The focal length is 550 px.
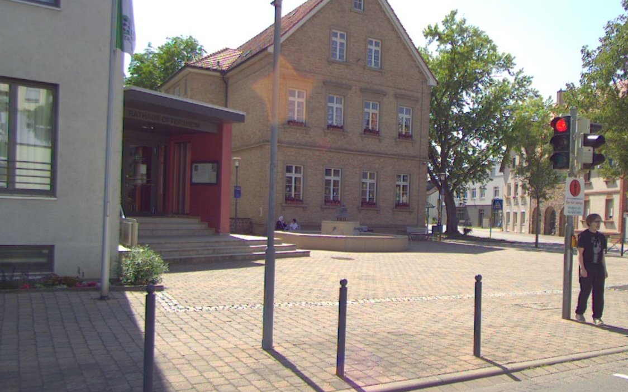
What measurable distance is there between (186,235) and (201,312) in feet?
25.6

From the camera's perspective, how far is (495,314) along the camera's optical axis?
326 inches

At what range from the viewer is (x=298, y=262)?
47.7 feet

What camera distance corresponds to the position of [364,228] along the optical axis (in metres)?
27.3

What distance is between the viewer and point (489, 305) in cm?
917

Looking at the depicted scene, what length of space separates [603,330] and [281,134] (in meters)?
24.4

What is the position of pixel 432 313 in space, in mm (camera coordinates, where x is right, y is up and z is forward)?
(1825, -1727, 8259)

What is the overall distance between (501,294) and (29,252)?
29.3 feet

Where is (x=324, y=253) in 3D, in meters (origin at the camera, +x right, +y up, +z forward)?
(0.34, -1.75, 17.18)

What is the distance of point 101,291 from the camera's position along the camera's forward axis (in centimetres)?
844

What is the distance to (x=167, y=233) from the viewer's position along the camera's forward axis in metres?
15.7

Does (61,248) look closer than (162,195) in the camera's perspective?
Yes

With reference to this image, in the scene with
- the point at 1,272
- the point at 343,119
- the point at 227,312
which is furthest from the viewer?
the point at 343,119

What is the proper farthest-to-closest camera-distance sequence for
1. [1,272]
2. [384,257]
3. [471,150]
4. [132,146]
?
1. [471,150]
2. [132,146]
3. [384,257]
4. [1,272]

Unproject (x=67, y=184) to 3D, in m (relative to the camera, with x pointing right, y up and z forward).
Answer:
(-4.46, 0.19, 10.26)

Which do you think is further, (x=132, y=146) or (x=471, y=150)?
(x=471, y=150)

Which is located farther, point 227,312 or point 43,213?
point 43,213

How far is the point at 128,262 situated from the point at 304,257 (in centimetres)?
676

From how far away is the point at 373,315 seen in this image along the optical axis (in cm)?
796

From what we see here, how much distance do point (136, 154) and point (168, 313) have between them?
39.3 ft

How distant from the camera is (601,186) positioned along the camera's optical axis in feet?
147

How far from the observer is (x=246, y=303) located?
8.39m

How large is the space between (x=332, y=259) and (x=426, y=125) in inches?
1173
